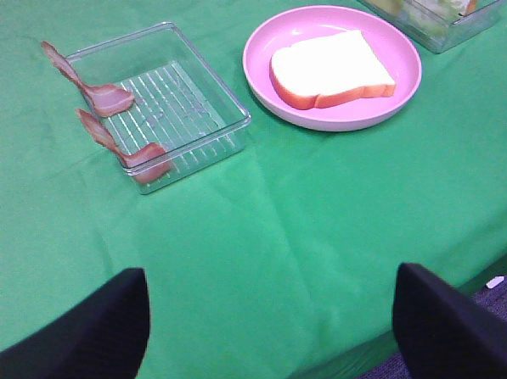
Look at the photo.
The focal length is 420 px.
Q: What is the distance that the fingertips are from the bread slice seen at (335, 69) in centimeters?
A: 41.5 cm.
